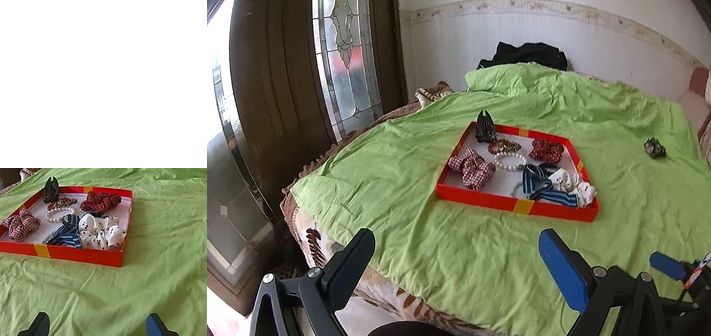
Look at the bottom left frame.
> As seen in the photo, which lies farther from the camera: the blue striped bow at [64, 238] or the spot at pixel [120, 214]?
the spot at pixel [120, 214]
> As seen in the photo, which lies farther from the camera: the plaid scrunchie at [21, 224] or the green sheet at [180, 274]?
the plaid scrunchie
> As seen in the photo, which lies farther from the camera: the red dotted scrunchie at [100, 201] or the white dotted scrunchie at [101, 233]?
the red dotted scrunchie
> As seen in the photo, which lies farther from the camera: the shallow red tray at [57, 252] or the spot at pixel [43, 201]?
the spot at pixel [43, 201]
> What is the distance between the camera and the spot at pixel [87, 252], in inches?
about 9.4 in
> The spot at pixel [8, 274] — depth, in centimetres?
about 23.1 cm
